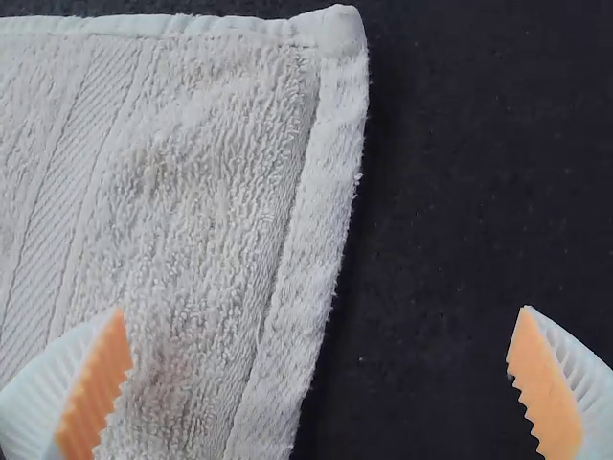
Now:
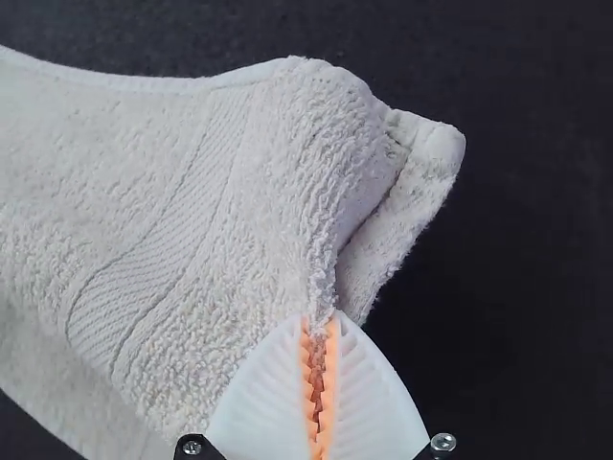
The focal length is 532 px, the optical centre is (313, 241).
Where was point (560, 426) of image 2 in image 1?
out of view
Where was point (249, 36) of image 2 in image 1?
out of view
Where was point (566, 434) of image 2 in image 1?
out of view
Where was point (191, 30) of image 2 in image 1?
out of view
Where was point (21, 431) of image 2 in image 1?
out of view
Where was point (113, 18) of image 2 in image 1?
out of view
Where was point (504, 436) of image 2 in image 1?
out of view
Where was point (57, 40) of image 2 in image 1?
out of view
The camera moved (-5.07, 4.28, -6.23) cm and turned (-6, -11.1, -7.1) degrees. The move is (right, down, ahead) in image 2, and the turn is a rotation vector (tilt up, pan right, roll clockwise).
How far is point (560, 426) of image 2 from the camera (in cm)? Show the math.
In image 1: out of view, so can't triangulate
Depth by eye ≈ 16.3 cm
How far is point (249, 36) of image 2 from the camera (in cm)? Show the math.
In image 1: out of view, so can't triangulate
Depth by eye ≈ 22.1 cm
